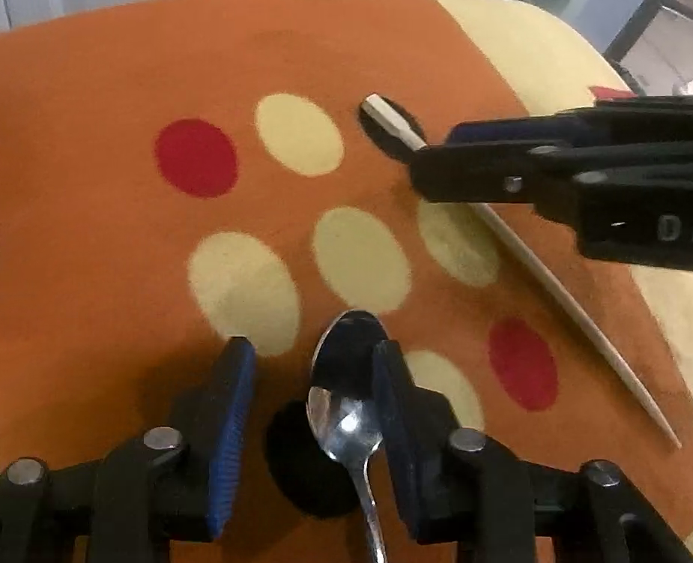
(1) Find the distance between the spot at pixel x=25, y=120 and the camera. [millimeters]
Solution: 135 mm
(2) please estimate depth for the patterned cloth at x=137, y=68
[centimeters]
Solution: 15.9 cm
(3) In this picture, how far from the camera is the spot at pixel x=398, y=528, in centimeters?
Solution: 12.1 cm
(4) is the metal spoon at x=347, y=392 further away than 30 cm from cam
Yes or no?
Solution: No
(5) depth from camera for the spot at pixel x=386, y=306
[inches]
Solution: 5.9 in
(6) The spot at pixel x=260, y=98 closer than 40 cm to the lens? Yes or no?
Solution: Yes
